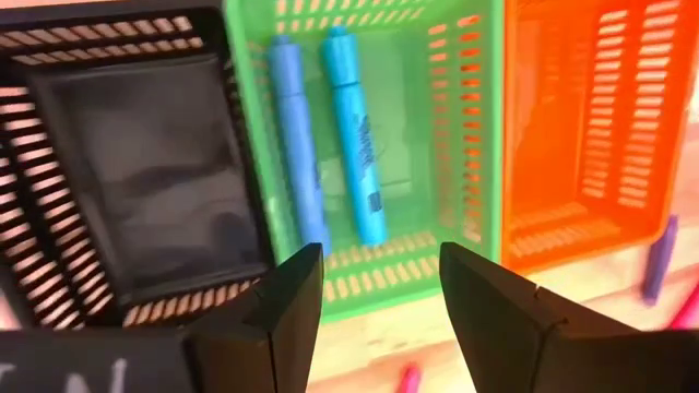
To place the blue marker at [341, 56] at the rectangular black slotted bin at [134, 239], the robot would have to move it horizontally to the left in the image.
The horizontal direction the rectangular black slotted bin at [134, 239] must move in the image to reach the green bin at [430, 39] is right.
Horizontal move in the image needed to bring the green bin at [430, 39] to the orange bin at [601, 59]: right.
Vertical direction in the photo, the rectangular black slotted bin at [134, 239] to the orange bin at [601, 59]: up.
